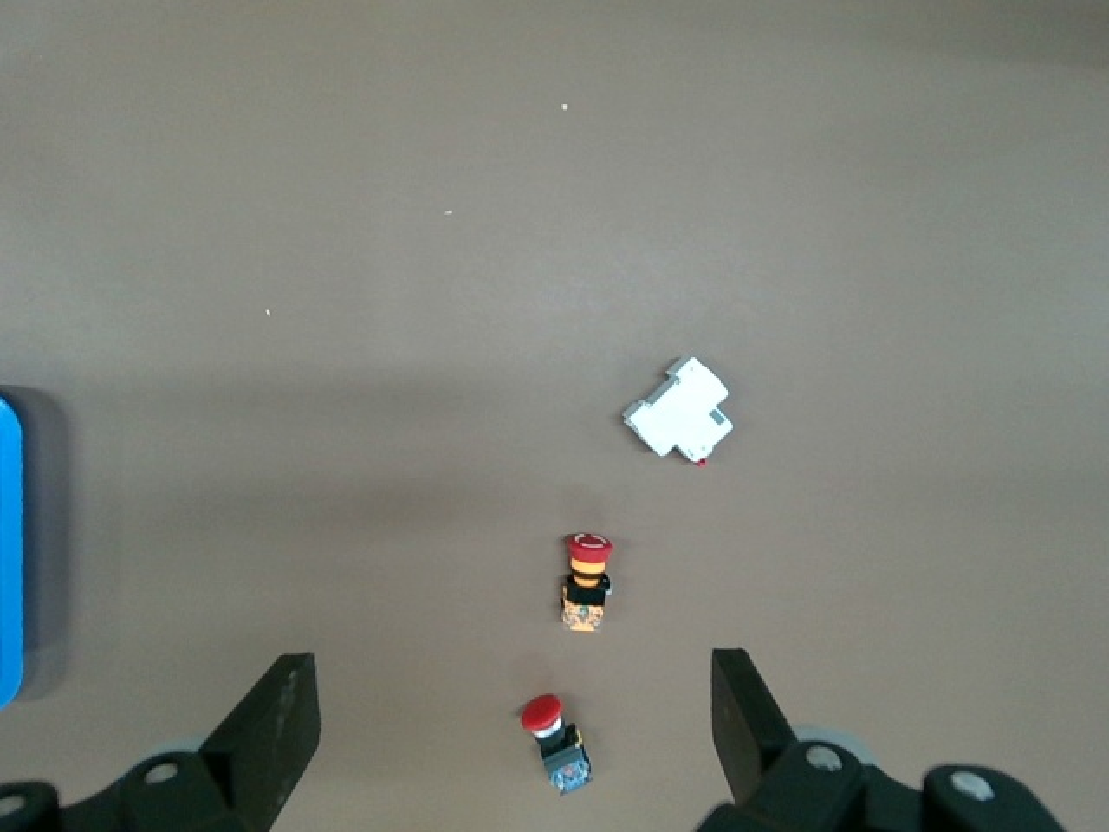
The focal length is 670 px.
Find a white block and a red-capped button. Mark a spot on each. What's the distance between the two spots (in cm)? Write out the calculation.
White block: at (680, 409), depth ~ 54.5 cm
Red-capped button: at (586, 579), depth ~ 56.4 cm
Gap in the image plane ~ 16.1 cm
Depth gap = 56.4 - 54.5 = 1.9 cm
Total distance = sqrt(gap in the image plane**2 + depth gap**2) = sqrt(16.1**2 + 1.9**2) = 16.2 cm
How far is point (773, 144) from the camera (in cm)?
56.0
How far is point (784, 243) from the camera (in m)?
0.571
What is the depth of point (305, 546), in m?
0.568
